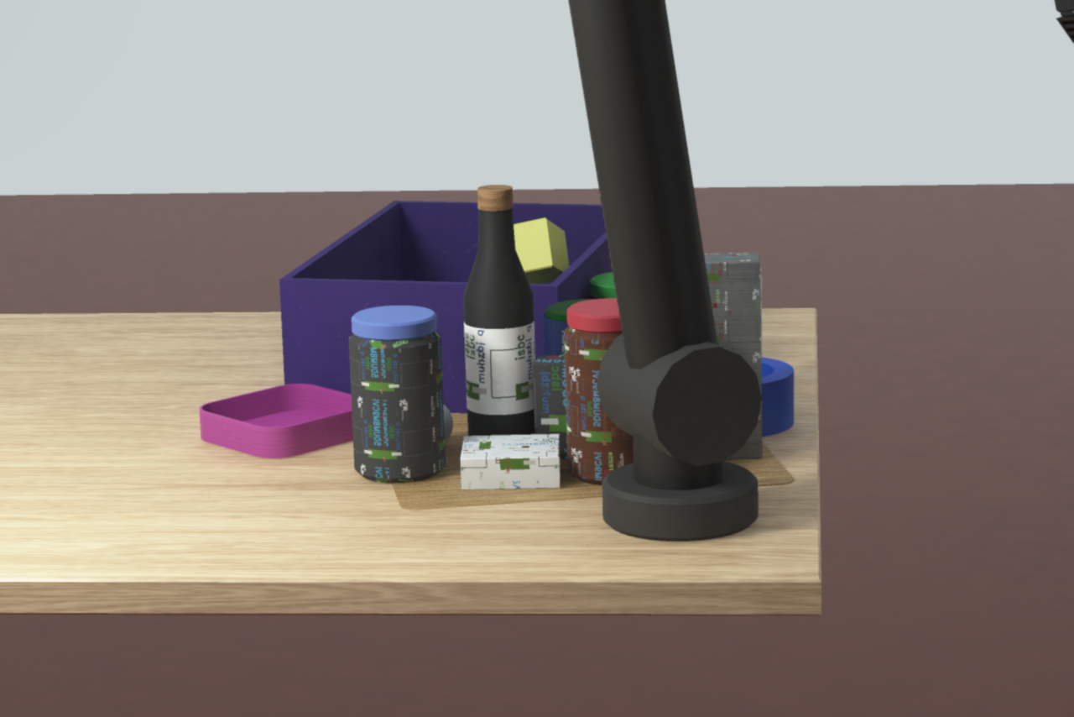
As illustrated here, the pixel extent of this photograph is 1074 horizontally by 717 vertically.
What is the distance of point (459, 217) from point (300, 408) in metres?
0.407

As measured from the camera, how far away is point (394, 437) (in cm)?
252.6

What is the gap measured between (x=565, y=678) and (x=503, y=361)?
56.64 inches

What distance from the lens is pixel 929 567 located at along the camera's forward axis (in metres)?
4.370

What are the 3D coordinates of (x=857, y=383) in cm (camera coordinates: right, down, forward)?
(57.2, 4.4, 541.4)

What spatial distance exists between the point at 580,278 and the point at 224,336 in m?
0.461

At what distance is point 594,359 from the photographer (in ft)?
8.163

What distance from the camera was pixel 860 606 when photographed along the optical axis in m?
4.210

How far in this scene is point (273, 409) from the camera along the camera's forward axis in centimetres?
276.2

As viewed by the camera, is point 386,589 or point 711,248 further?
point 711,248

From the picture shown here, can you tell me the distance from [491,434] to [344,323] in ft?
0.770

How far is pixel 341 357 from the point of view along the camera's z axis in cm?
277.2

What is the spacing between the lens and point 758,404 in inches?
93.24

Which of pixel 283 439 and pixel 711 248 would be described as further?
pixel 711 248

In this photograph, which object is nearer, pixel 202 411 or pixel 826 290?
pixel 202 411

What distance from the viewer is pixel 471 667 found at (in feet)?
13.162

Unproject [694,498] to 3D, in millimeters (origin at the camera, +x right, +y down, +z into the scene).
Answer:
(122, 108, 2357)
